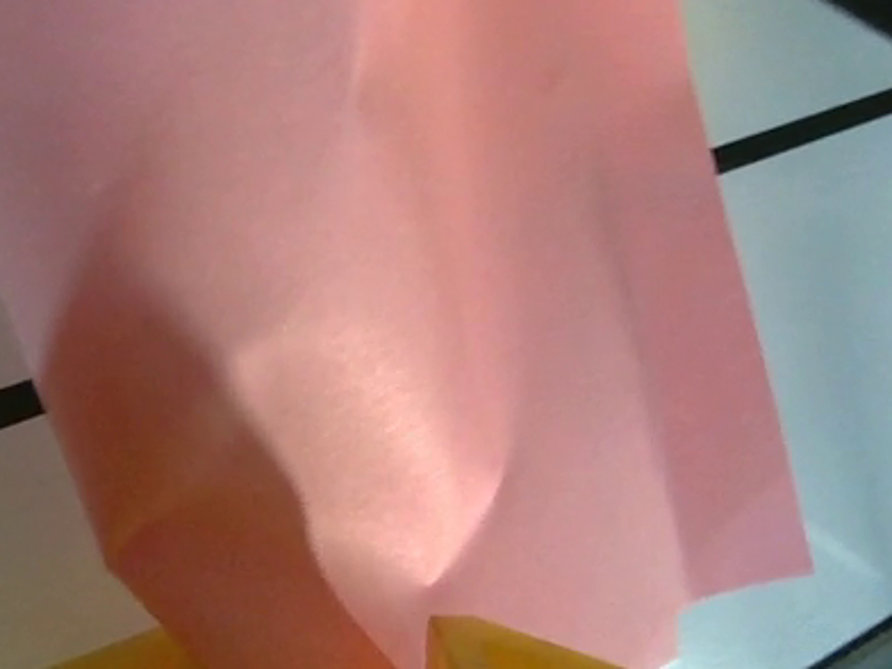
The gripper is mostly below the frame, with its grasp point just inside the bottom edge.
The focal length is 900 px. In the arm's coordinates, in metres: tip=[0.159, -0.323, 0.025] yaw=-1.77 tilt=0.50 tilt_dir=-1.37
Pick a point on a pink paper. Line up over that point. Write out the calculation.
Pink paper: at (306, 67)
Where the gripper would land: (332, 656)
Offset right in the picture ≈ 0.003 m
Offset up in the picture ≈ 0.059 m
Picture right, in the arm's axes = (cos(yaw), sin(yaw)) = (cos(-1.77), sin(-1.77)) = (-0.198, -0.980)
Picture up, in the arm's axes = (-sin(yaw), cos(yaw)) = (0.980, -0.198)
Move = offset right × picture right + offset up × picture up = 0.003 × (-0.198, -0.980) + 0.059 × (0.980, -0.198) = (0.057, -0.015) m
Target = tip + move = (0.159, -0.323) + (0.057, -0.015) = (0.216, -0.338) m
Length of the move = √(0.057² + (-0.015)²) = 0.059 m
Already lined up (within 0.02 m)? 0.059 ≥ 0.02, so no
